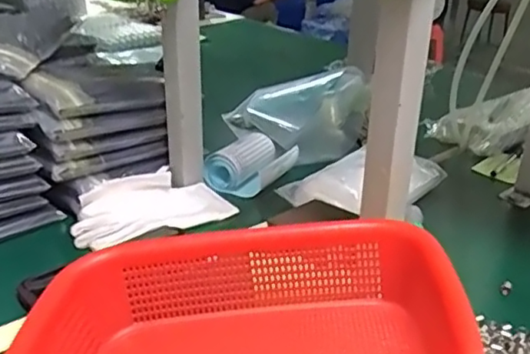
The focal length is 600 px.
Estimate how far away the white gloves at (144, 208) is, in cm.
66.8
